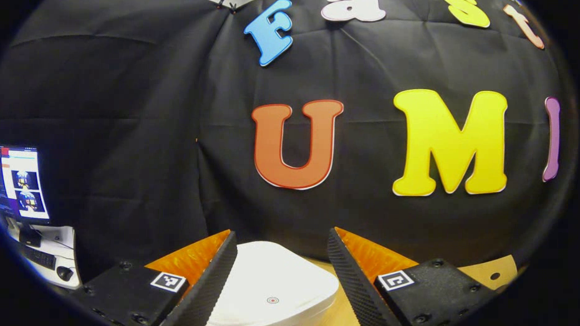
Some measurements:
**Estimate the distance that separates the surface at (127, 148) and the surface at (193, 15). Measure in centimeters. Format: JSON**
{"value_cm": 75}

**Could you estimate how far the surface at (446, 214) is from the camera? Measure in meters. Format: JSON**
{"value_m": 0.39}

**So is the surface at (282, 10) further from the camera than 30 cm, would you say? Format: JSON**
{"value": true}

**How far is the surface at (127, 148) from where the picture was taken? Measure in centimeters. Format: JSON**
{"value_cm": 58}

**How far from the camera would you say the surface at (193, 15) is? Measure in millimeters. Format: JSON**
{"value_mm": 609}

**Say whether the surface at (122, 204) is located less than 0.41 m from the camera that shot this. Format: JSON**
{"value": false}

